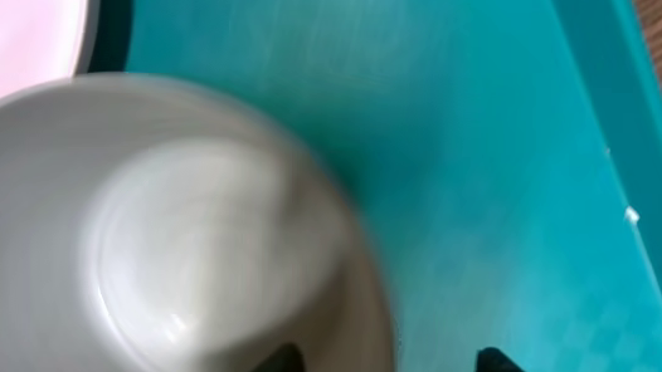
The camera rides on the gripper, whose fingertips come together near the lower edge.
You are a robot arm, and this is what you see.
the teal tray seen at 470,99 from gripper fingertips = 0.092 meters
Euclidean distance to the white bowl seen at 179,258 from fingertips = 0.085 meters
